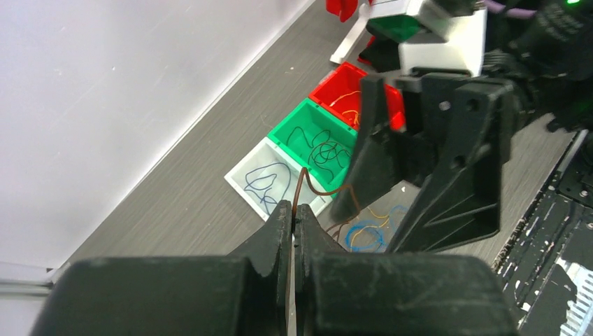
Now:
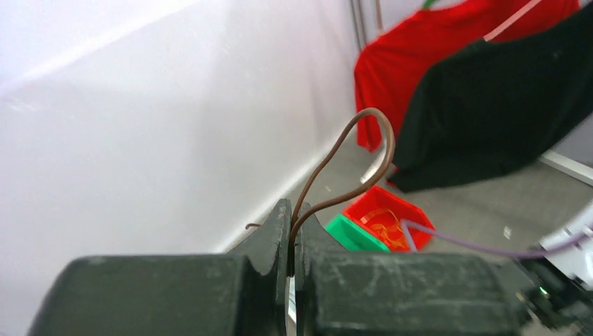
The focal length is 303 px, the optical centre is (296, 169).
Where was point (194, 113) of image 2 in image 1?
out of view
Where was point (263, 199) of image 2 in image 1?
[216, 84]
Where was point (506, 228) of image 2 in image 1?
hidden
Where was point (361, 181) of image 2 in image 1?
[331, 60]
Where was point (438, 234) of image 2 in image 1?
hidden
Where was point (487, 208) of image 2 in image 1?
hidden
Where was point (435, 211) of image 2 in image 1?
hidden
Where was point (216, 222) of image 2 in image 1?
[162, 113]
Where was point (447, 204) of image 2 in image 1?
hidden
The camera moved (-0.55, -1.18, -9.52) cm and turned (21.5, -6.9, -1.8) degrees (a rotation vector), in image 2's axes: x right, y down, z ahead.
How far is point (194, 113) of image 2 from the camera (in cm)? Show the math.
Match in image 1: out of view, so can't triangulate
Depth by eye ≈ 70.4 cm
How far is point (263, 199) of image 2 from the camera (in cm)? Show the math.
Match in image 1: (216, 84)
Lens distortion: small
Without the rotation = (216, 84) rotated by (-21.5, 6.9, 1.8) degrees = (257, 199)
Shift in x = 257 − 263 = -6 px, too small to triangulate
Depth by eye ≈ 93.5 cm
